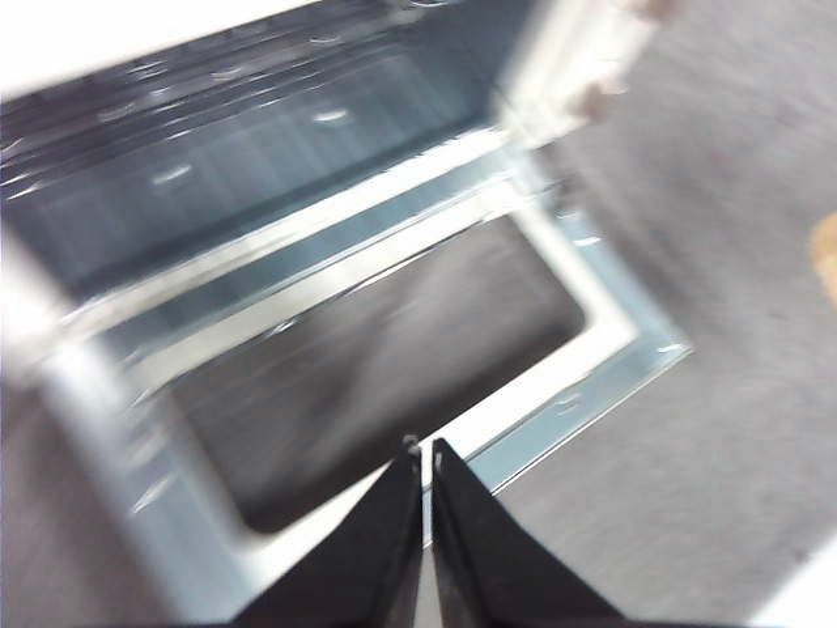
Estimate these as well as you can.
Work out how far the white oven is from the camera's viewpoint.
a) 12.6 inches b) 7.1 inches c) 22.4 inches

a

